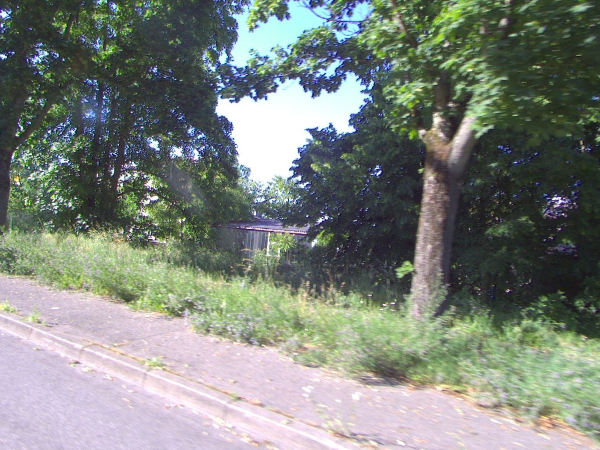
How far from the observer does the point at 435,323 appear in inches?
203

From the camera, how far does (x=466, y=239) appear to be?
42.0 feet

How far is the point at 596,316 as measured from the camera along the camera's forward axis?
34.7 feet

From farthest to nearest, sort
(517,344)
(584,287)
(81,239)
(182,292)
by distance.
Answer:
1. (81,239)
2. (584,287)
3. (182,292)
4. (517,344)

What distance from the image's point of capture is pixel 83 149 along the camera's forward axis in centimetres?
1594

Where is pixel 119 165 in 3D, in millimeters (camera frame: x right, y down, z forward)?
(-7074, -2223, 16881)

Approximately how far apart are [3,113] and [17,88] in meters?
2.61

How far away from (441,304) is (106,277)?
5231 millimetres

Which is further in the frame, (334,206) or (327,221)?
(327,221)

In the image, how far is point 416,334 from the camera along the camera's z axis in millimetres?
5303

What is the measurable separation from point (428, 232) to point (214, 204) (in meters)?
12.1

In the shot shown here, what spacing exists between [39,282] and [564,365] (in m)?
8.14

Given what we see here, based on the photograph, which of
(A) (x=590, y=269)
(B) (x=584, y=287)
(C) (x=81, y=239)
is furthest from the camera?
(C) (x=81, y=239)

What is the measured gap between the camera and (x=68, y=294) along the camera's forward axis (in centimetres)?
715

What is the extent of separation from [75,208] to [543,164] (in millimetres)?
14624

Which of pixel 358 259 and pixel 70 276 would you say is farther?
pixel 358 259

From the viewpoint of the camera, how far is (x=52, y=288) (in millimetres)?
7551

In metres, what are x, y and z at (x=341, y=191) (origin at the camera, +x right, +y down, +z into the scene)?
(1.16, -0.88, 12.22)

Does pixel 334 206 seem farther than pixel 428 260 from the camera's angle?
Yes

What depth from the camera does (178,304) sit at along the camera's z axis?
632 centimetres

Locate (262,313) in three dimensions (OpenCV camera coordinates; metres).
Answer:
(-0.56, 1.29, 6.51)

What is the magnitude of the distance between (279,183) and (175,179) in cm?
3172

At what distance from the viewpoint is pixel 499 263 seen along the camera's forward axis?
10980 mm
